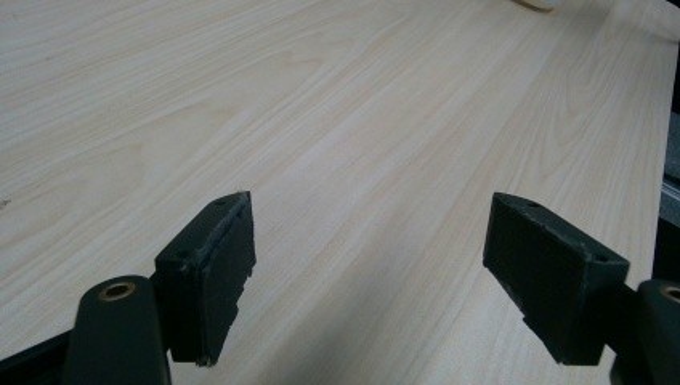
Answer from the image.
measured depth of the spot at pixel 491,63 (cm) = 28.5
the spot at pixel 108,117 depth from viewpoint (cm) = 18.7
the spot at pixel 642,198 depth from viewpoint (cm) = 21.9
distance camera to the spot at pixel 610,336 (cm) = 6.9
